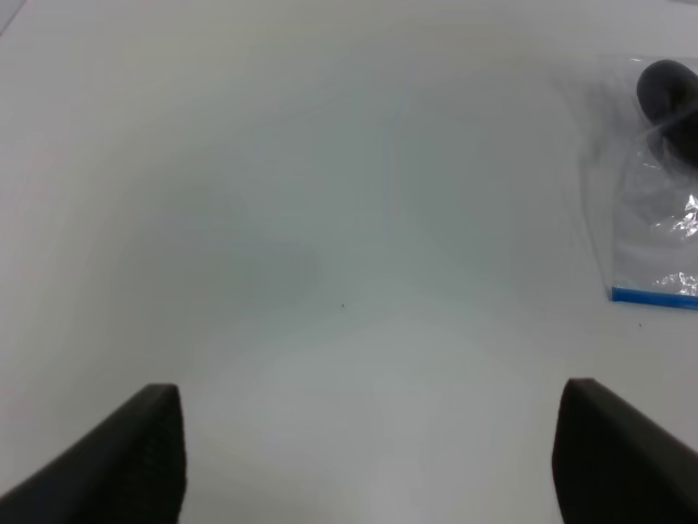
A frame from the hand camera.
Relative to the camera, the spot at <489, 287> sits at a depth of 41 cm.
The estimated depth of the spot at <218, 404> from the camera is 36 cm.
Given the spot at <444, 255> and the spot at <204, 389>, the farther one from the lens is the spot at <444, 255>.
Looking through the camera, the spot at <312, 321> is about 39 cm away.
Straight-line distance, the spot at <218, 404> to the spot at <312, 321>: 7 cm.
